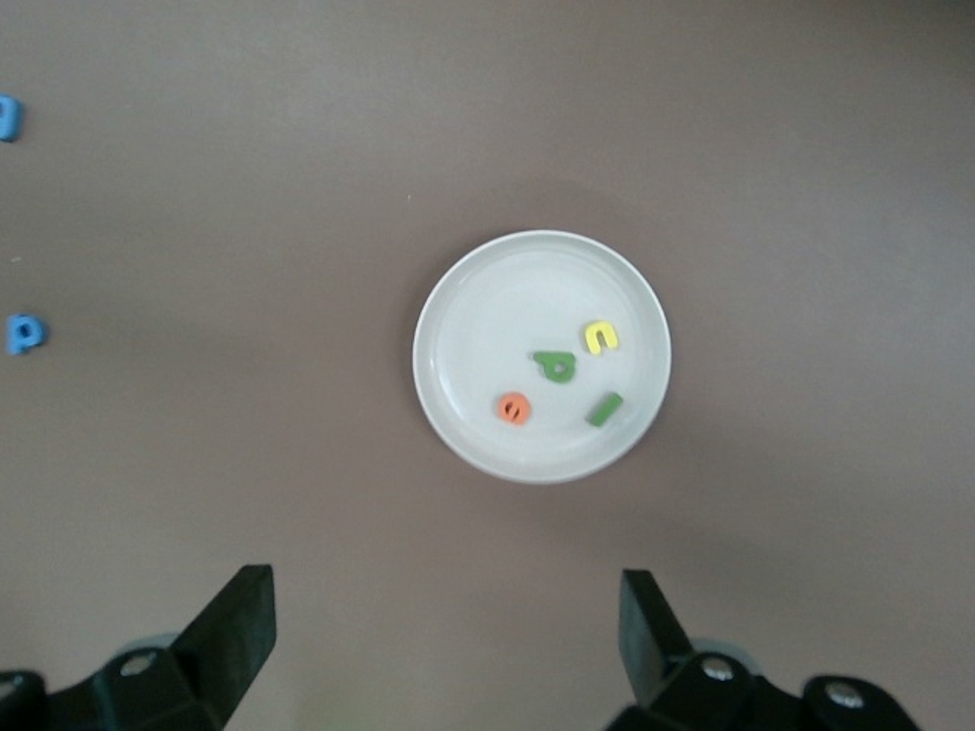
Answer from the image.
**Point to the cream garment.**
no cream garment visible

**How far does the hand need to go straight ahead to be even with the beige plate in inches?**
12.3 inches

